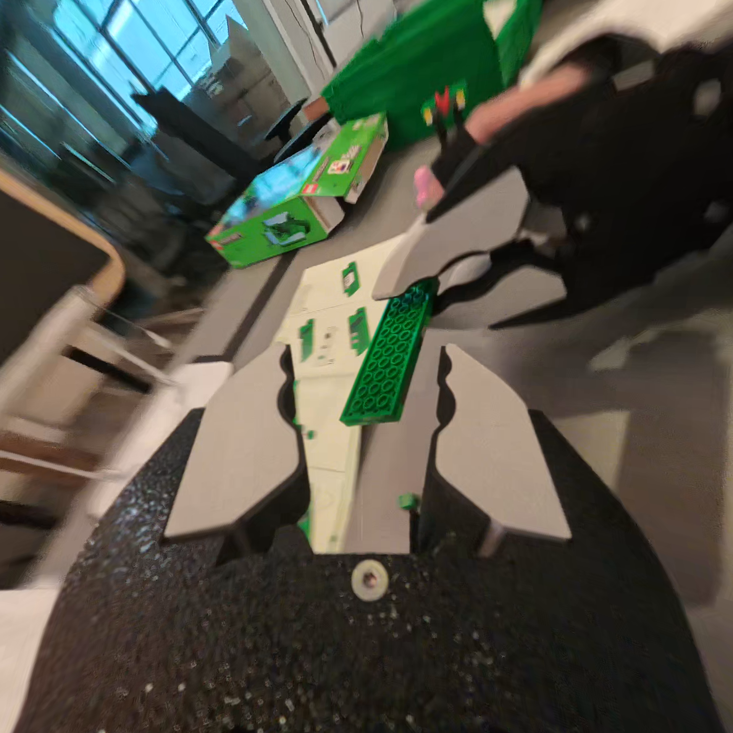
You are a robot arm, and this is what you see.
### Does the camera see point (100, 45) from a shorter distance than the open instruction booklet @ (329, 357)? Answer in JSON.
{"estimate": false}

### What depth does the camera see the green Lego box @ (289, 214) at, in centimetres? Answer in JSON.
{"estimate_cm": 47.6}

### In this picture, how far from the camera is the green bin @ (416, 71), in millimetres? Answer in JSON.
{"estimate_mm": 444}

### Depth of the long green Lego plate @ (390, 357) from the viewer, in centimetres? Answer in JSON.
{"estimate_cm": 15.3}

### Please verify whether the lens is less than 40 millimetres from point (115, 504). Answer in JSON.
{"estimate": false}

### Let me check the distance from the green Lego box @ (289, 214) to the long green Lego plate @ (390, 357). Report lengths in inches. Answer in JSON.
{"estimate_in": 16.4}

